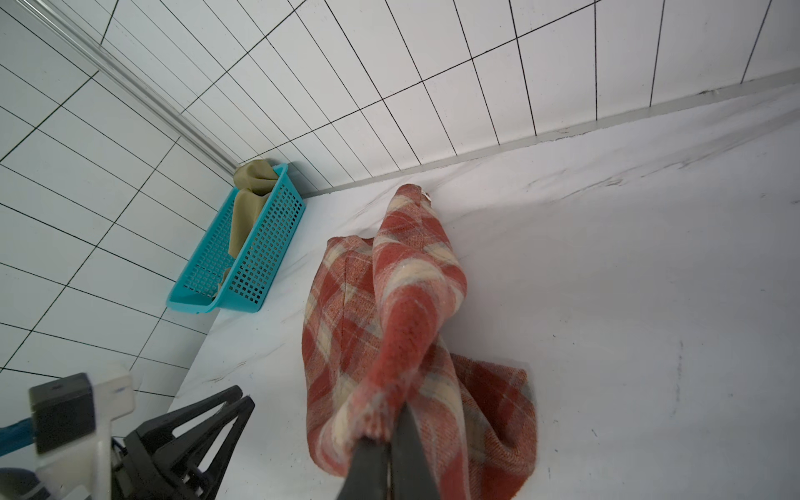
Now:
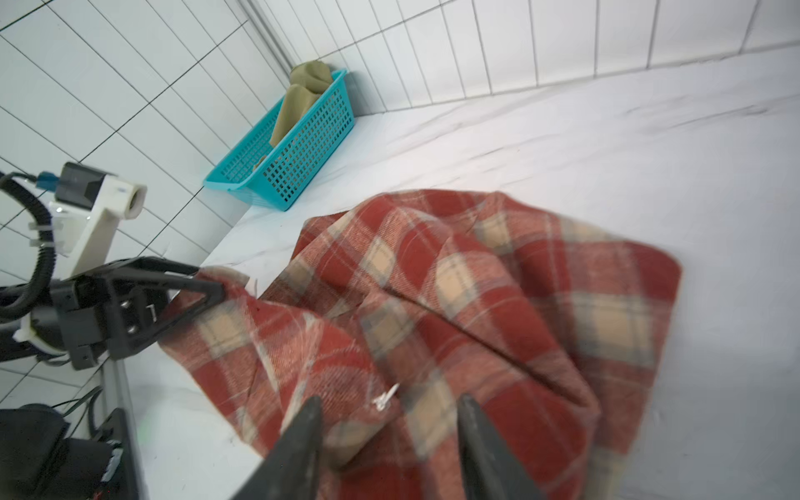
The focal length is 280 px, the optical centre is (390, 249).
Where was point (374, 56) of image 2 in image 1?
[310, 149]
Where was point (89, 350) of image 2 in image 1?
moved
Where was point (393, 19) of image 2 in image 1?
[320, 122]
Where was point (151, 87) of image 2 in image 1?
[95, 231]
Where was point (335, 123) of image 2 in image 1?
[287, 215]
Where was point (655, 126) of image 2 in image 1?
[550, 197]
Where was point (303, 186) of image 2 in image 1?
[270, 282]
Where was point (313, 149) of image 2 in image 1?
[272, 246]
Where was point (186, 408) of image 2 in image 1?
out of view
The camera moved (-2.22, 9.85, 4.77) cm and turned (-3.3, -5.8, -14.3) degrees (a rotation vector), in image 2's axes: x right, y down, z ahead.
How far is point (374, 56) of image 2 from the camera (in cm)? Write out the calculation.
Same point in image 1: (310, 149)
Lens distortion: small, but non-square pixels can throw off triangulation
Depth by eye ≈ 58.4 cm
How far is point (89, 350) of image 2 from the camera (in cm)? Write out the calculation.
Same point in image 1: it moved, so can't triangulate
Depth by eye ≈ 21.0 cm
